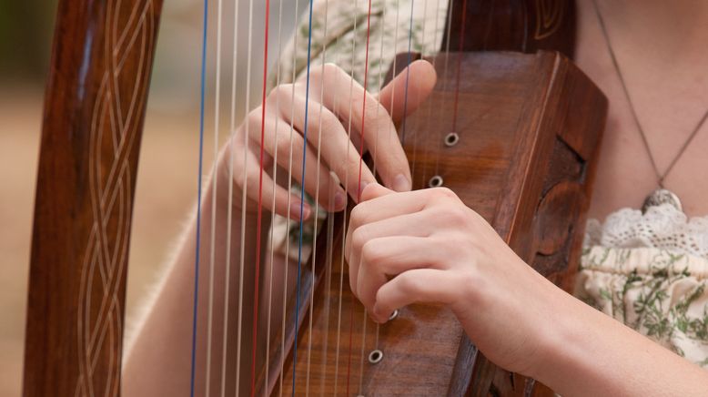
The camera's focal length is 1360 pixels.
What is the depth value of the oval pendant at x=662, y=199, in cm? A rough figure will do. approximately 77 cm
